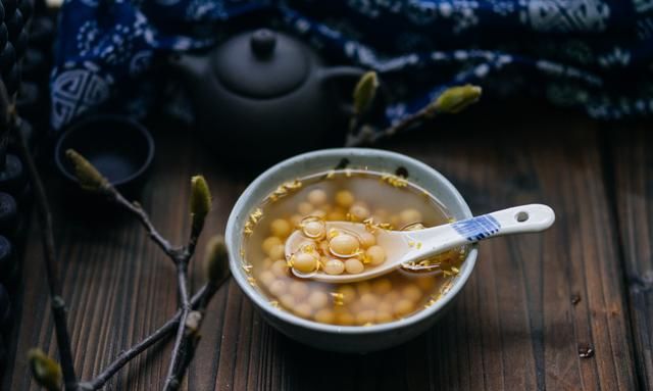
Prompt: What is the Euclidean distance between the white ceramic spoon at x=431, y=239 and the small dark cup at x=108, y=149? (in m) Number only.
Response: 0.220

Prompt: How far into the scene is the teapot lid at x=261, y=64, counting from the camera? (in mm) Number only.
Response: 693

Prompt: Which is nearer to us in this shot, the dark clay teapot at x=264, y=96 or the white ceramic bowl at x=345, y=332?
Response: white ceramic bowl

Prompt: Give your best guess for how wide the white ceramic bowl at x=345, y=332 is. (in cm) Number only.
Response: 11.9

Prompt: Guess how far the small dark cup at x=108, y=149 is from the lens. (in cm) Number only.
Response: 72.3

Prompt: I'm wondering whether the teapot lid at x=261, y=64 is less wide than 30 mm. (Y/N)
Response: N

